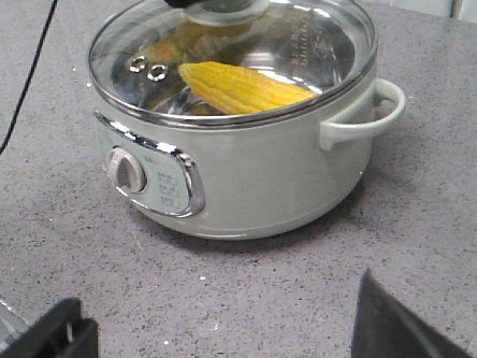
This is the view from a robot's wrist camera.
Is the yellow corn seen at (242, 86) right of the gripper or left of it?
Right.
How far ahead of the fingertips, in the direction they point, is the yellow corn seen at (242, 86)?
37.7 centimeters.
